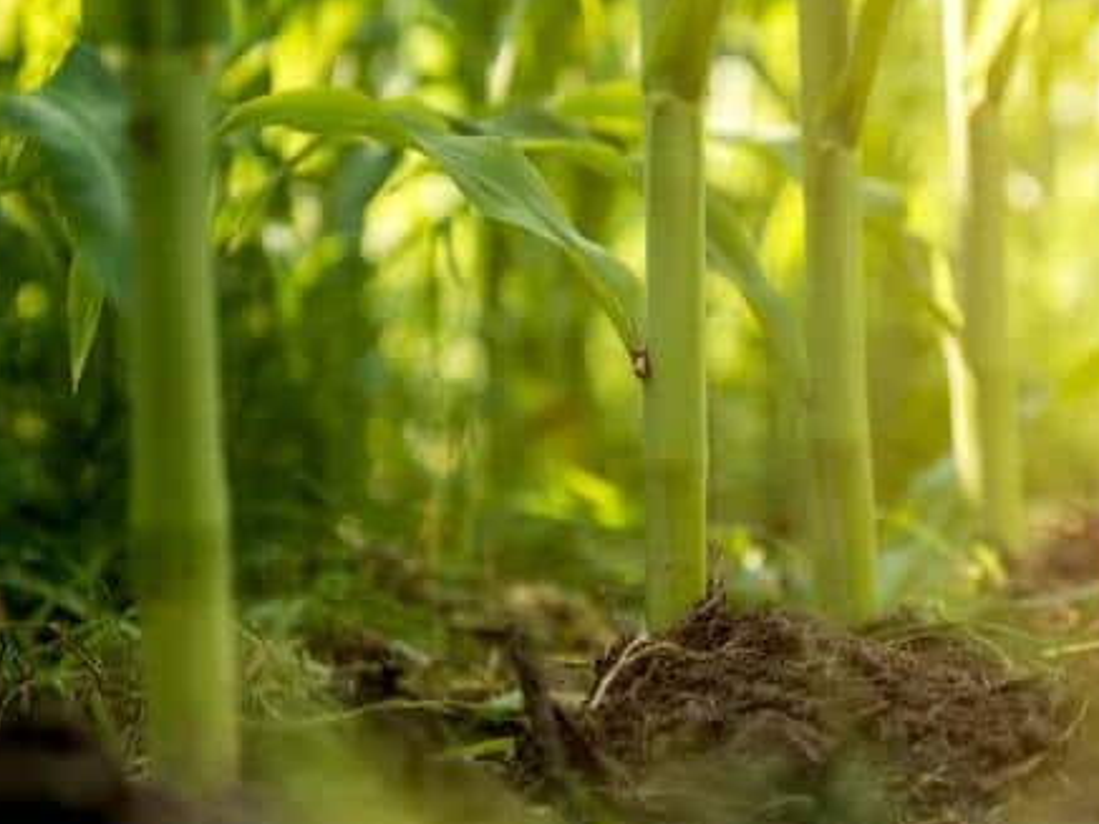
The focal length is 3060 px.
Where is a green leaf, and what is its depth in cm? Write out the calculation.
Pixel: (472, 175)
Endpoints: (276, 94), (644, 301)
Size in the image = sqrt((644 - 276)**2 + (301 - 94)**2) = 422 px
True size ~ 15.9 cm
Distance from the camera = focal length * true size / size in the image = 3060 * 15.9 / 422 = 115.3 cm
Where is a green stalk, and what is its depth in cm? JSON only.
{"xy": [835, 223], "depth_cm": 127.8}
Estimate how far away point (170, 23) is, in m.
0.93
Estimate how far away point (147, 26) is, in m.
0.93
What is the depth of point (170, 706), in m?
0.94
